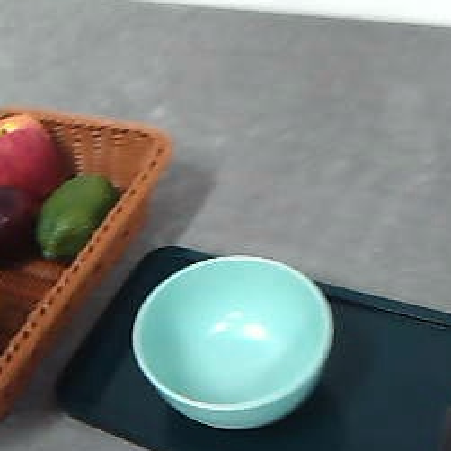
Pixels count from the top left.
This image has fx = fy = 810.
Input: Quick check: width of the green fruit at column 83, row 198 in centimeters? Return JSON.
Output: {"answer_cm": 4.4}
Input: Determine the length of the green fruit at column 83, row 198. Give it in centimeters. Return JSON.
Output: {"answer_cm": 7.3}
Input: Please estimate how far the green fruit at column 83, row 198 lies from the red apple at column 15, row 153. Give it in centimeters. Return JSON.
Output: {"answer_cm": 7.9}
